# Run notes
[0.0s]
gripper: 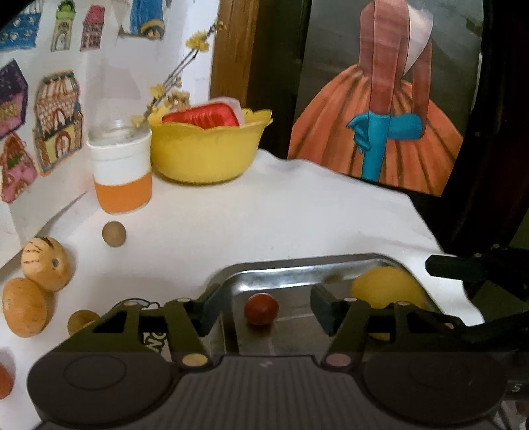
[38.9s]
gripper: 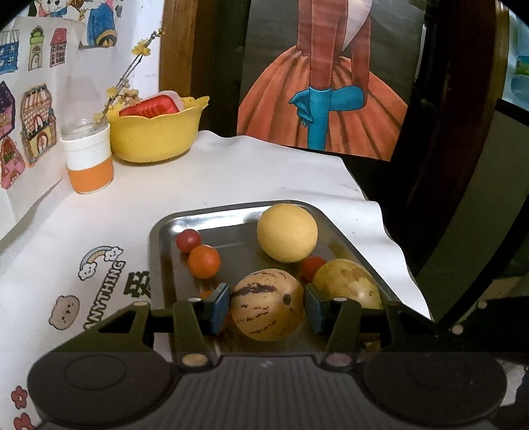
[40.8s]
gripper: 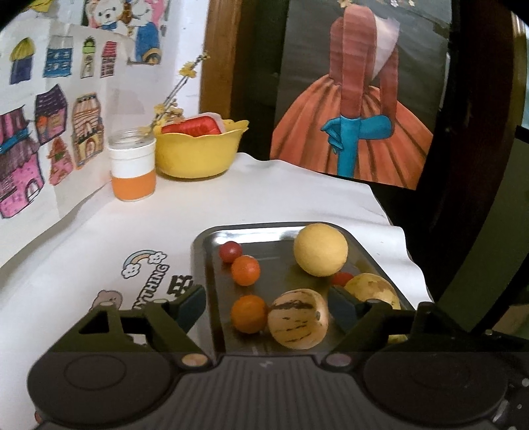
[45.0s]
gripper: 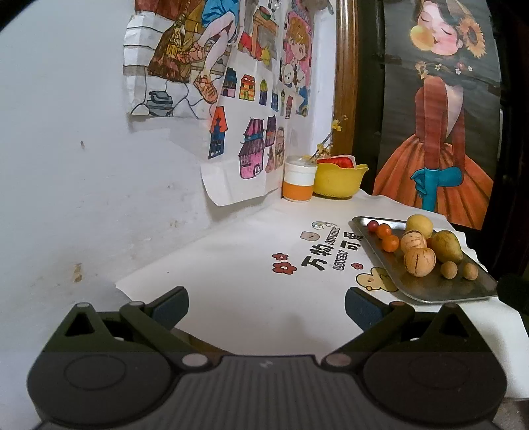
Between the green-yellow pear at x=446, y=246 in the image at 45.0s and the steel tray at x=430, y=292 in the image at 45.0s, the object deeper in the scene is the green-yellow pear.
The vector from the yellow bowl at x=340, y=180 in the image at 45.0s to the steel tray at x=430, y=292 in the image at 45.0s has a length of 43.0 centimeters.
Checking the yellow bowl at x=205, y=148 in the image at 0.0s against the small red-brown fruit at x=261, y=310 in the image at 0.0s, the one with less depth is the small red-brown fruit.
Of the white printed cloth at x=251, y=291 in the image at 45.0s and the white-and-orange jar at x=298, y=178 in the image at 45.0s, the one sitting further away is the white-and-orange jar.
